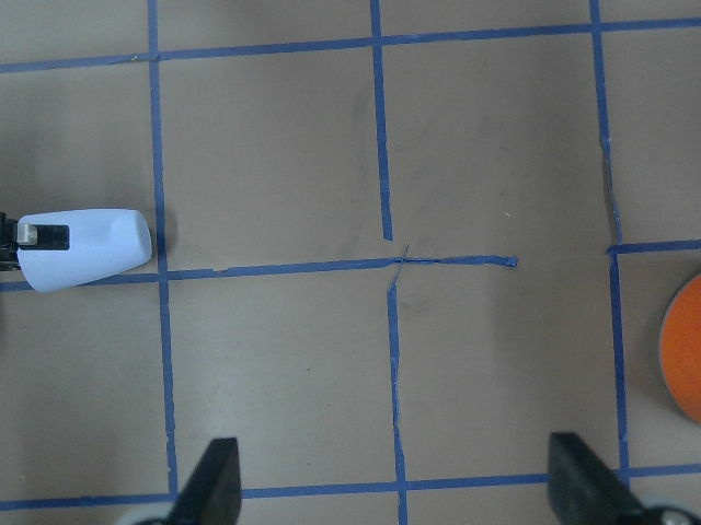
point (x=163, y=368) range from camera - 21 inches
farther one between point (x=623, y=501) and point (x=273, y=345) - point (x=273, y=345)
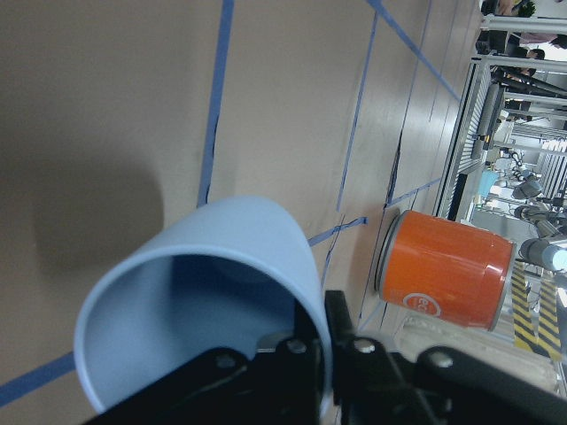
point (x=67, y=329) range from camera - 7 inches
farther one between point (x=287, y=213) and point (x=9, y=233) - point (x=287, y=213)
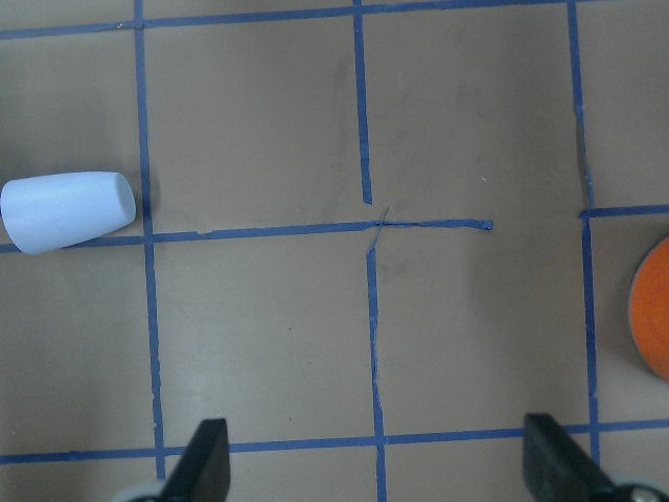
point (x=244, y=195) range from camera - 21 inches
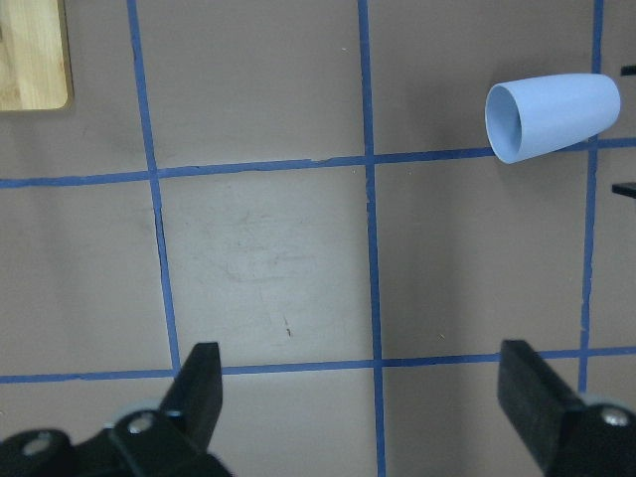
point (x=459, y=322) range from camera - 21 inches
